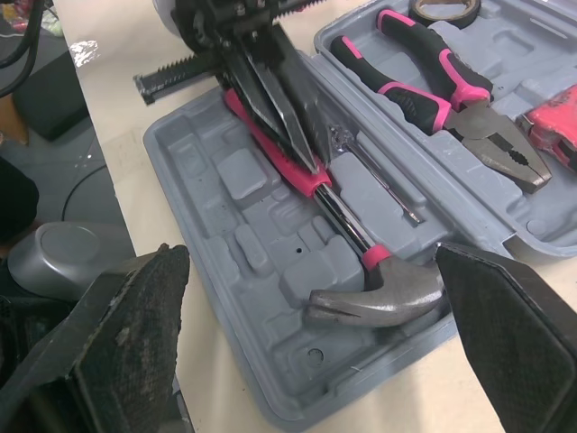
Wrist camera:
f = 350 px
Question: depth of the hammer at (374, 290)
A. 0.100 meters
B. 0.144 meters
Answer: B. 0.144 meters

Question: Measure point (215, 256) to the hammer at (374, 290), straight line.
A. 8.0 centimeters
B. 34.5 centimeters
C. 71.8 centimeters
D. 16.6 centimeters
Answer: A. 8.0 centimeters

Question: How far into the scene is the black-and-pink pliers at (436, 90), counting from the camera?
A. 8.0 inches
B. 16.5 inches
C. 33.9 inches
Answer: A. 8.0 inches

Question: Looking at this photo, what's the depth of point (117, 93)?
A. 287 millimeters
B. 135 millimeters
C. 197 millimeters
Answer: A. 287 millimeters

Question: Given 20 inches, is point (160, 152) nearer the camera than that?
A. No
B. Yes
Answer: B. Yes

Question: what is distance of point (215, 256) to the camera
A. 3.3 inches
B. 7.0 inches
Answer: B. 7.0 inches

